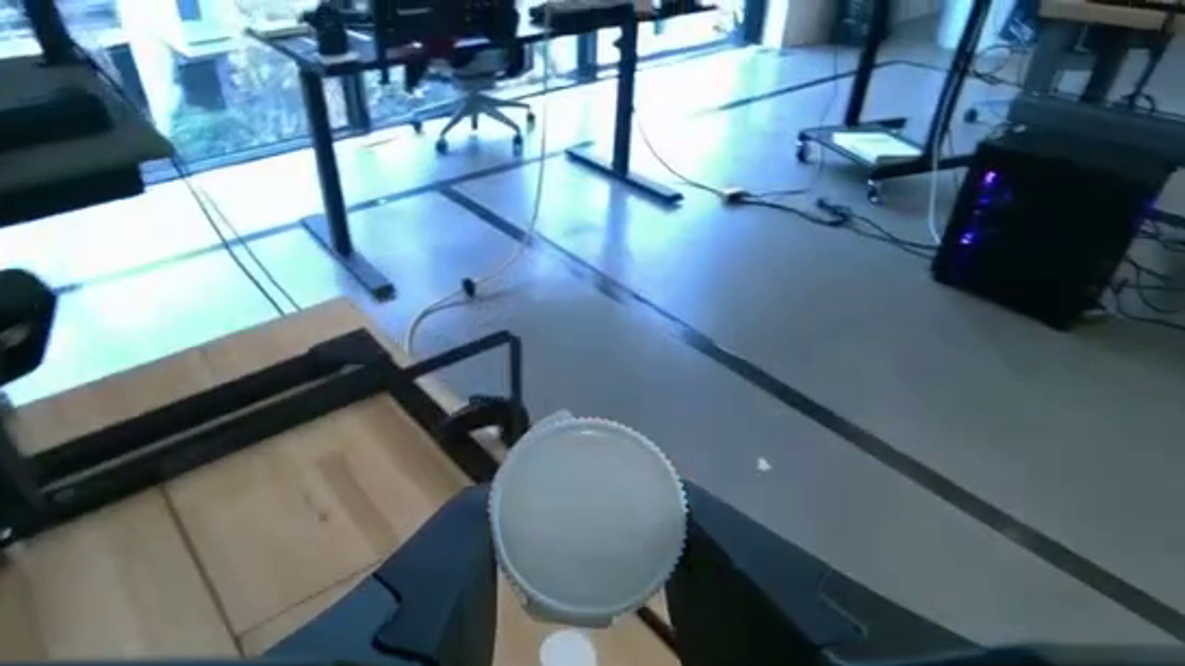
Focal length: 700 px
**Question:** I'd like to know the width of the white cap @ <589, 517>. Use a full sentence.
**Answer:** A grasp on the white cap @ <589, 517> requires a jaw opening of about 25 mm.

